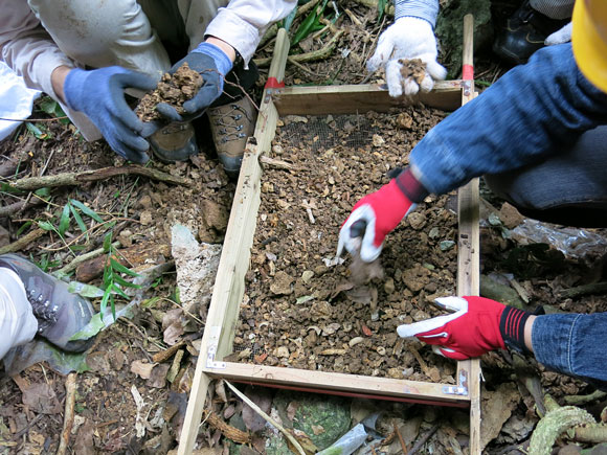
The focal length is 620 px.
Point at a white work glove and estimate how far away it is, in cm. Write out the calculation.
Pixel: (407, 48)
Edges: (407, 16), (407, 94)
Span in the image = 94 − 16 = 78 px
Physical span ≈ 15.5 cm
Distance from the camera = focal length × physical span / span in the image = 620 × 15.5 / 78 = 123.2 cm
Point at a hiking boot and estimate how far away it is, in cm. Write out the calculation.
Pixel: (232, 132)
Edges: (227, 174), (235, 101)
Span in the image = √((235 − 227)² + (174 − 101)²) = 73 px
Physical span ≈ 16.2 cm
Distance from the camera = focal length × physical span / span in the image = 620 × 16.2 / 73 = 137.6 cm
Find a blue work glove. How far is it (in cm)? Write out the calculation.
Pixel: (111, 107)
Edges: (77, 68), (148, 159)
Span in the image = √((148 − 77)² + (159 − 68)²) = 115 px
Physical span ≈ 21.7 cm
Distance from the camera = focal length × physical span / span in the image = 620 × 21.7 / 115 = 117.0 cm
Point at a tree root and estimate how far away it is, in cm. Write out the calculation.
Pixel: (94, 178)
Edges: (8, 184), (188, 180)
Span in the image = √((188 − 8)² + (184 − 180)²) = 180 px
Physical span ≈ 43.4 cm
Distance from the camera = focal length × physical span / span in the image = 620 × 43.4 / 180 = 149.5 cm
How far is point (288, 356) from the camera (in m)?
1.156
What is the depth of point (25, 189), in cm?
154.1
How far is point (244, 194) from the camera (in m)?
1.269
